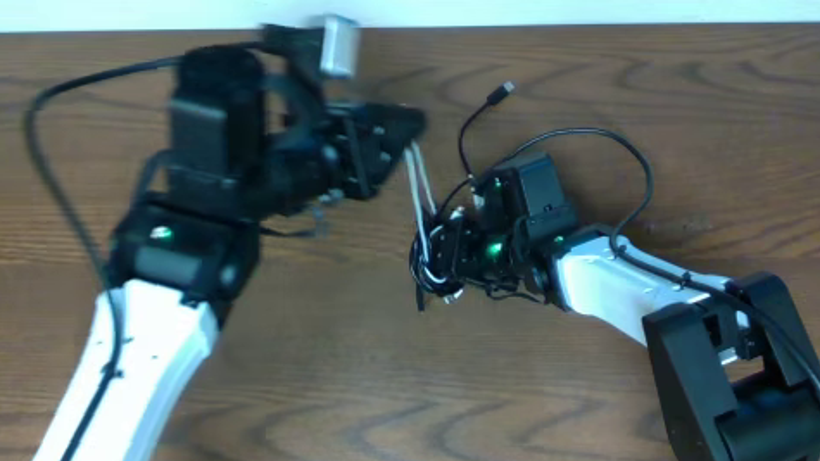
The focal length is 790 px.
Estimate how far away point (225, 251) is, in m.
0.492
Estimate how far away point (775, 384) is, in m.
0.514
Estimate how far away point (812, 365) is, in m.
0.505
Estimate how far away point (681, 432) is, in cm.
53.2
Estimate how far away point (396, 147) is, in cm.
62.3
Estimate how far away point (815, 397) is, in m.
0.504
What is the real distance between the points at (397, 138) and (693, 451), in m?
0.320
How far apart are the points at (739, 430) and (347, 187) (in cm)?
31.6
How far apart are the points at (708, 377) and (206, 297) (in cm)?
32.0
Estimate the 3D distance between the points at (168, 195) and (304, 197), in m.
0.102
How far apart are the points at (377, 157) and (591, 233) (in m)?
0.229
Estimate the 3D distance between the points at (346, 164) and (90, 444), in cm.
26.8
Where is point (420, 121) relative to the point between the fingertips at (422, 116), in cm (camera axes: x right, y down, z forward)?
-0.2, 0.6, -0.7
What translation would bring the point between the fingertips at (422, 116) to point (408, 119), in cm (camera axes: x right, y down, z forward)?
-1.1, 0.4, -0.4
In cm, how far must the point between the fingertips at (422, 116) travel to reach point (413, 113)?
1.7
